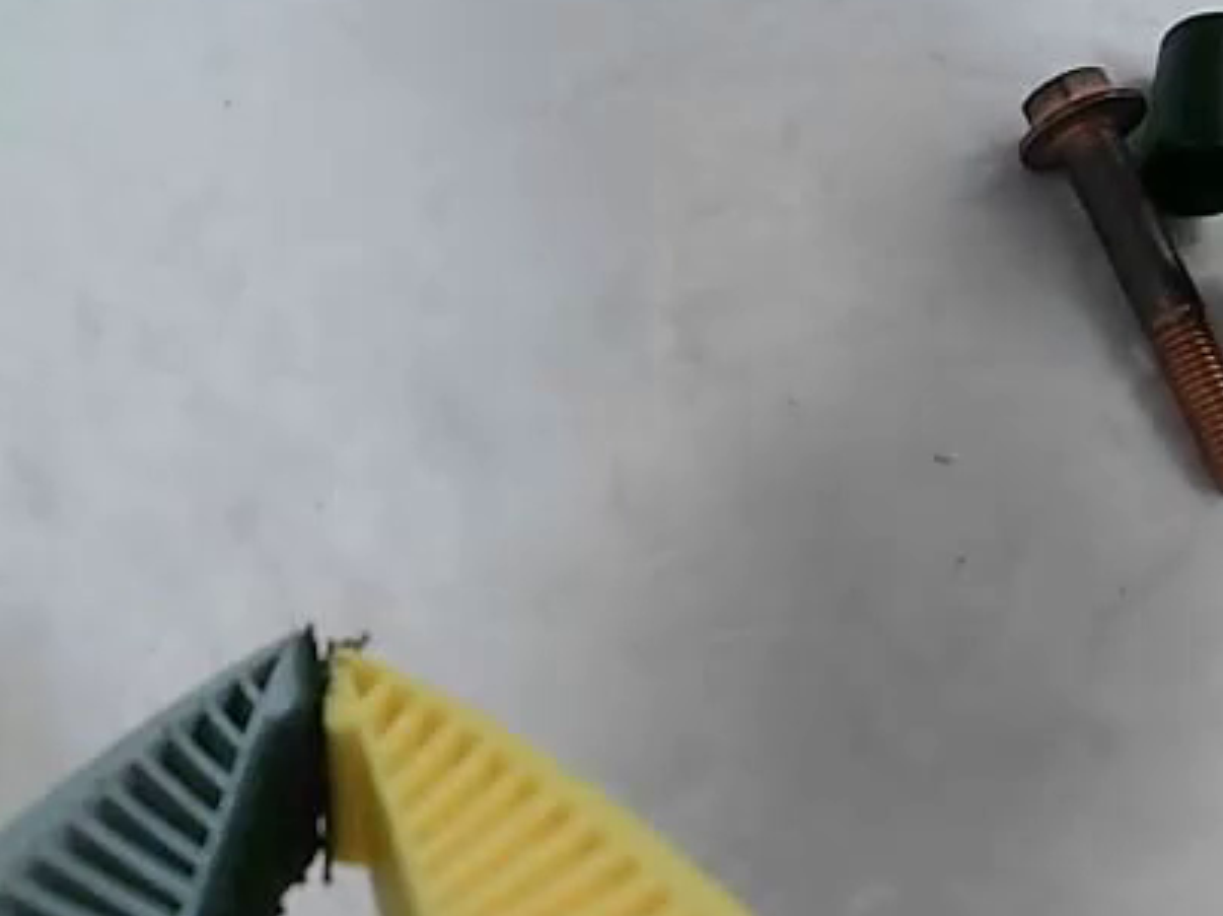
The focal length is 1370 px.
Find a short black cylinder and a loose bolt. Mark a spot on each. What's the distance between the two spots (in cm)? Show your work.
Short black cylinder: at (1203, 117), depth ≈ 23.4 cm
Loose bolt: at (1154, 314), depth ≈ 22.8 cm
Gap across the image ≈ 3.6 cm
Depth gap = 23.4 − 22.8 = 0.6 cm
Total distance = √(gap across the image² + depth gap²) = √(3.6² + 0.6²) = 3.6 cm
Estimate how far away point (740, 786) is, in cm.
19.2
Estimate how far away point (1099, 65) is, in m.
0.260
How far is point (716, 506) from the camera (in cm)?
21.4
